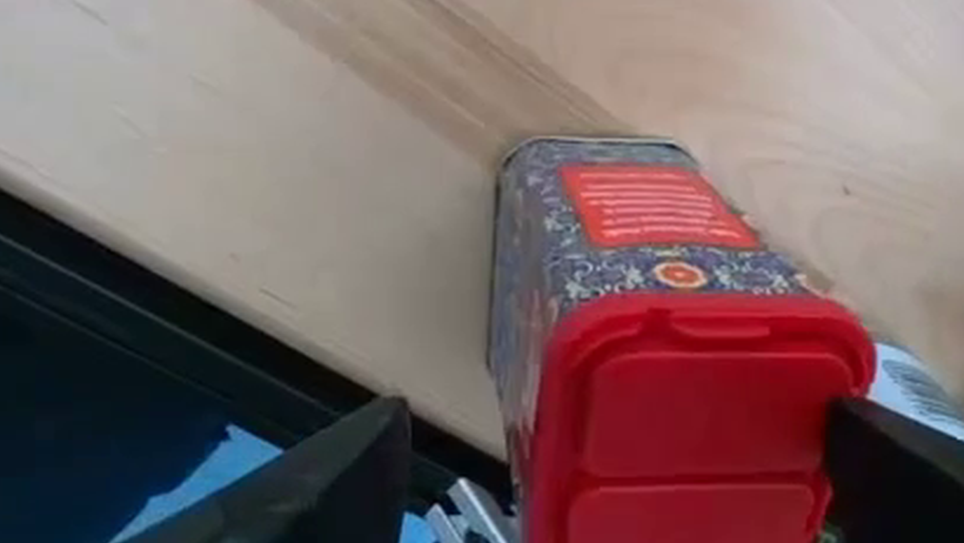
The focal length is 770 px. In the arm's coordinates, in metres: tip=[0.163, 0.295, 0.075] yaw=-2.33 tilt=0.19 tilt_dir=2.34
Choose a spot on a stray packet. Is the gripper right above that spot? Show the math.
Stray packet: at (668, 405)
Spot straight below the gripper: (637, 431)
Error right in the image ≈ 0.004 m
Error up in the image ≈ 0.006 m
Image right, in the arm's axes = (cos(yaw), sin(yaw)) = (cos(-2.33), sin(-2.33)) = (-0.688, -0.725)
Image up, in the arm's axes = (-sin(yaw), cos(yaw)) = (0.725, -0.688)
Move = error right · image right + error up · image up = 0.004 · (-0.688, -0.725) + 0.006 · (0.725, -0.688) = (0.002, -0.007) m
Goal = tip + move = (0.163, 0.295) + (0.002, -0.007) = (0.165, 0.288) m
Distance to move = √(0.002² + (-0.007)²) = 0.007 m
Lined up (within 0.02 m)? 0.007 < 0.02, so yes
